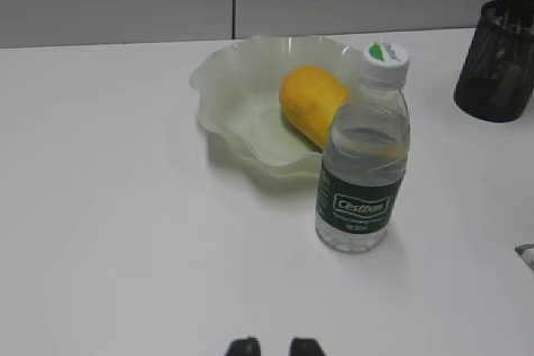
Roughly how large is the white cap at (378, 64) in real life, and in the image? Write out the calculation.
Actual size: about 3.0 cm
Edges: (360, 63), (407, 67)
Apparent size = sqrt((407 - 360)^2 + (67 - 63)^2) = 47 px
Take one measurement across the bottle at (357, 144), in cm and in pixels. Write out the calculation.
Actual size: about 5.9 cm
Edges: (327, 137), (407, 157)
Apparent size = sqrt((407 - 327)^2 + (157 - 137)^2) = 82 px
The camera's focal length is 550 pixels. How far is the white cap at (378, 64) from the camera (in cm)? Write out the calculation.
Depth = focal length * actual size / apparent size = 550 * 3.0 / 47 = 35.1 cm
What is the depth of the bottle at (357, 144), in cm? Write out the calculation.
Depth = focal length * actual size / apparent size = 550 * 5.9 / 82 = 39.6 cm
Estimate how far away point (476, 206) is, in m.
0.509
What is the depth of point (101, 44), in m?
0.670
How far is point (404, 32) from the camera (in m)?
0.726
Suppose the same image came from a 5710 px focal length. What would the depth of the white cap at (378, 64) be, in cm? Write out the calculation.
Depth = focal length * actual size / apparent size = 5710 * 3.0 / 47 = 364.5 cm
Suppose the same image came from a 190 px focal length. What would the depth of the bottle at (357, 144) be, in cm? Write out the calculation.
Depth = focal length * actual size / apparent size = 190 * 5.9 / 82 = 13.7 cm
